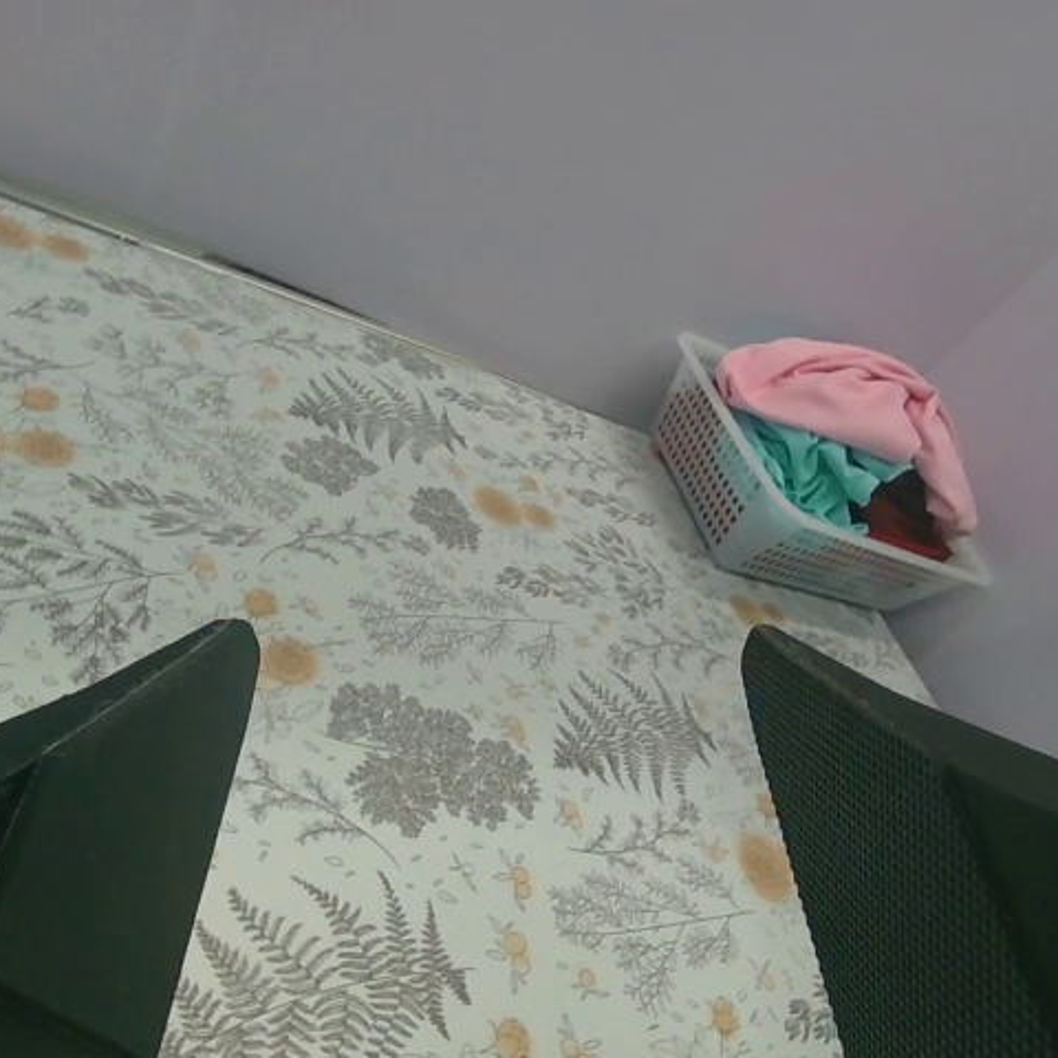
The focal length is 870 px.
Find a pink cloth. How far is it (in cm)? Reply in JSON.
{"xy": [854, 395], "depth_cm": 76.5}
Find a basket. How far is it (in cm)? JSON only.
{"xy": [761, 538], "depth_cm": 74.4}
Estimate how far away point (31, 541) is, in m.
0.42
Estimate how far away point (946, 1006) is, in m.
0.08
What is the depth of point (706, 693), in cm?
65.1
